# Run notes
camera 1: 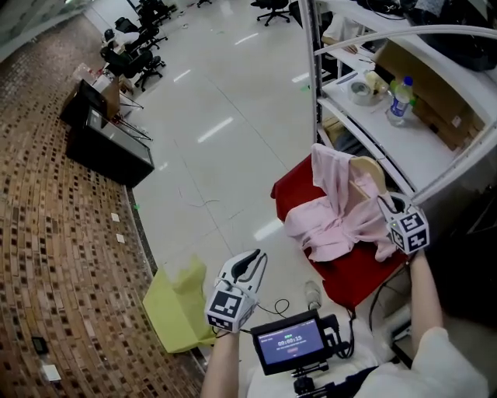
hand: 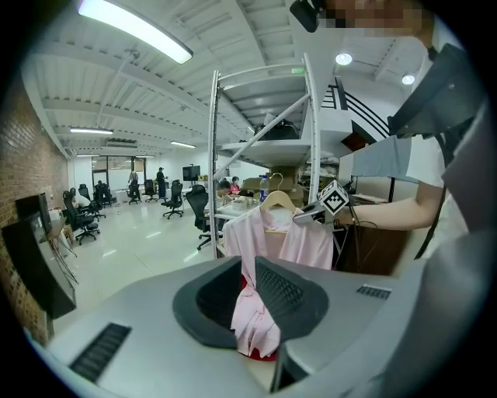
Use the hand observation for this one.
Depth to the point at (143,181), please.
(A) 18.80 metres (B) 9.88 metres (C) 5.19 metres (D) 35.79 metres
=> (C)
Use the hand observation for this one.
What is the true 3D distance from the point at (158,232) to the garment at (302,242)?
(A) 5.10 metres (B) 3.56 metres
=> (B)
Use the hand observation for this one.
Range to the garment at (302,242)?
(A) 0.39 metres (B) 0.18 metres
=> (A)
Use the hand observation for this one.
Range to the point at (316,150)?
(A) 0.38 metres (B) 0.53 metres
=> (B)
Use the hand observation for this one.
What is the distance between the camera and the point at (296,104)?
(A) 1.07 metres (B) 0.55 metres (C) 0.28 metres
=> (B)
